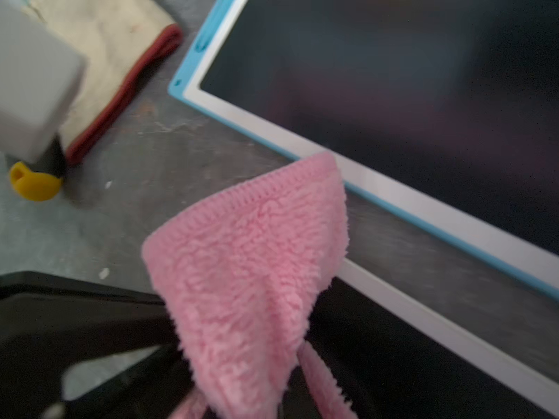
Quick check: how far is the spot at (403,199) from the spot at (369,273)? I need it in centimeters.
3.2
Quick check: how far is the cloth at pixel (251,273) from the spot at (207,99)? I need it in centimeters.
11.8
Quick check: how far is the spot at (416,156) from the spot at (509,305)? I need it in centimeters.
5.9
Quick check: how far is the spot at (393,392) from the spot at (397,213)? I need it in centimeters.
6.5
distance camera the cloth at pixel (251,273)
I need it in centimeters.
7.3
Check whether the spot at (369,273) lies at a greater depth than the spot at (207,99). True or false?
false
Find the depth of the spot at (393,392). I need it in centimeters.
9.4
